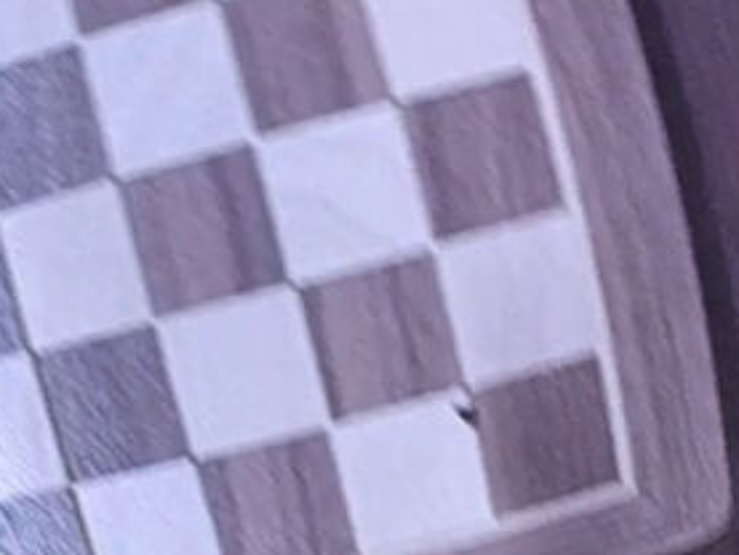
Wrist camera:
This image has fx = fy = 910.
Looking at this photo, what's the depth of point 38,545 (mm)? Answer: 185 mm.
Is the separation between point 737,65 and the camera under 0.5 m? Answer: Yes.
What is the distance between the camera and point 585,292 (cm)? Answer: 19 cm.
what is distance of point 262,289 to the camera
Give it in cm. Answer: 18 cm.
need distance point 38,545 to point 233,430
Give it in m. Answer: 0.05 m.
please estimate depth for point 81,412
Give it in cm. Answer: 18 cm.
